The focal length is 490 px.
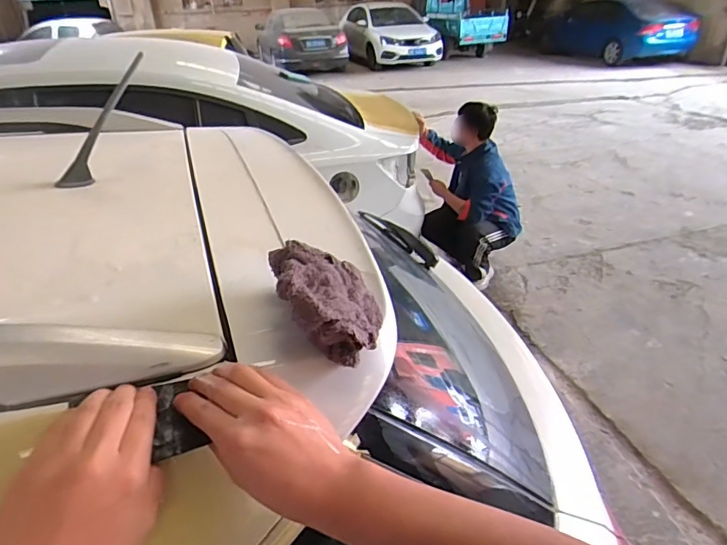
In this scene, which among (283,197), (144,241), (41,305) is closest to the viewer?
(41,305)

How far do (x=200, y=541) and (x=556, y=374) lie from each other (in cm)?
251.8

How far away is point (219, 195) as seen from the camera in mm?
785

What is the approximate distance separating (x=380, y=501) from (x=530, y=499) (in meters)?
0.335

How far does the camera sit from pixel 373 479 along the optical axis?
1.224ft

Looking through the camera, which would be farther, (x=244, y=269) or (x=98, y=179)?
(x=98, y=179)

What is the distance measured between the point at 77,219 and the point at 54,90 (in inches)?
81.18

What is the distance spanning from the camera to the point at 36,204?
68.8 cm

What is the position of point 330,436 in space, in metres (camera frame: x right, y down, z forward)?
(-0.027, 0.134, 0.396)

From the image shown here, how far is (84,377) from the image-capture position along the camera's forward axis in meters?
0.408

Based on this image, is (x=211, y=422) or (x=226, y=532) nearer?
(x=211, y=422)

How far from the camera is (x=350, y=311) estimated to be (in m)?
0.458

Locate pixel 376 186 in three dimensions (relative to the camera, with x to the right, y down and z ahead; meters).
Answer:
(0.071, -0.472, 2.679)

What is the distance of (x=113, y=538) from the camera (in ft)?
1.030

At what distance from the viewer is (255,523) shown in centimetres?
43.1

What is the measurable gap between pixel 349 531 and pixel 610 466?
208.7cm

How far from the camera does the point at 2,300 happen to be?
0.500 metres

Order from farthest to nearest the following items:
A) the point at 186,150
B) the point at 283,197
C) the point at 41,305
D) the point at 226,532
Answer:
the point at 186,150, the point at 283,197, the point at 41,305, the point at 226,532

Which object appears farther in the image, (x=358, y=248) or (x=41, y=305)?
(x=358, y=248)

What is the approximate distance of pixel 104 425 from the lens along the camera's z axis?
346mm

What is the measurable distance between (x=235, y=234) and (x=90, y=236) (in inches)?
6.91

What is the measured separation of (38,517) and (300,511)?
17.0 cm

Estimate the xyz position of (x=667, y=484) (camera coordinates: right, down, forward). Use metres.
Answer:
(1.305, 0.908, 2.080)
